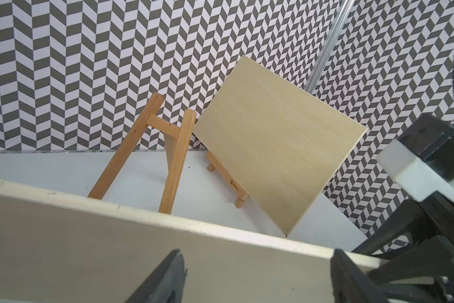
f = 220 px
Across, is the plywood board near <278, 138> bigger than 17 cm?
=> yep
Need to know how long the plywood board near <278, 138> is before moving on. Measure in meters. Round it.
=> I'd guess 0.34 m.
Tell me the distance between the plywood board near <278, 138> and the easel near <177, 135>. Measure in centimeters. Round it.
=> Looks like 24 cm.
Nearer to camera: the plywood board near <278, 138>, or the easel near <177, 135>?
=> The easel is nearer the lens.
